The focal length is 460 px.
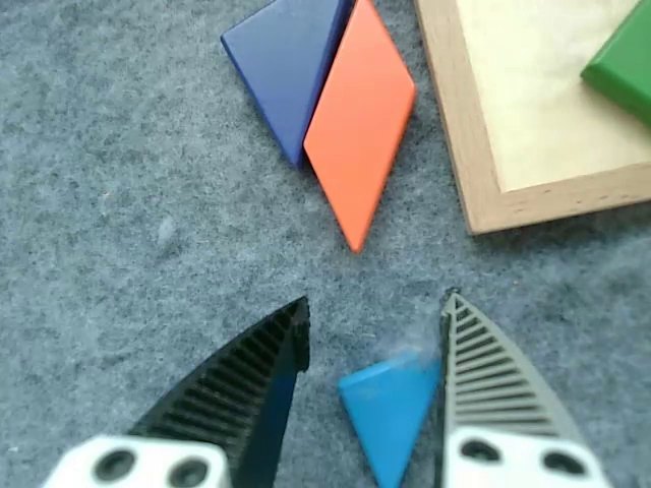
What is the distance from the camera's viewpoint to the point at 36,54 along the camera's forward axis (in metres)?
0.15

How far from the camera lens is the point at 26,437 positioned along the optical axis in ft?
0.47

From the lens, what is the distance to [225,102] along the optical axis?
0.464 ft

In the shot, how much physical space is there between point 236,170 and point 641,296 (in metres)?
0.12

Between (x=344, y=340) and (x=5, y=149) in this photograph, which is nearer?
(x=344, y=340)

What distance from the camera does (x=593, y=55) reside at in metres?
0.12

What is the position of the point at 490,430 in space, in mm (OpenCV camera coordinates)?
(30, 34, 83)

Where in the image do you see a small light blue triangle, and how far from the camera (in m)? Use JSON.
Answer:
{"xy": [393, 406], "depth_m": 0.120}

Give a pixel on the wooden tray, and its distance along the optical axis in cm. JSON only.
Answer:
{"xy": [458, 133], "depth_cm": 12.1}

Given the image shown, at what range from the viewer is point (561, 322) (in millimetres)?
121

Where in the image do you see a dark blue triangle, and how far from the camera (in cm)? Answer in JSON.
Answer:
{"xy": [286, 61], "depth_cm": 12.9}

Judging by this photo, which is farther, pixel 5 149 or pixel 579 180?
pixel 5 149

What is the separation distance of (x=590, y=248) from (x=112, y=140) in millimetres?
144

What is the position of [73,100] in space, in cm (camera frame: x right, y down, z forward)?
(-8.2, -4.6, 15.0)

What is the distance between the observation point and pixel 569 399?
12.0cm

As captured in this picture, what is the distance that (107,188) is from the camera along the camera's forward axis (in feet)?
0.48

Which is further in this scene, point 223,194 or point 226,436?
point 223,194

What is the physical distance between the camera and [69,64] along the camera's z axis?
0.15m

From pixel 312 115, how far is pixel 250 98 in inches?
0.97

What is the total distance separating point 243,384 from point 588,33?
0.410 ft
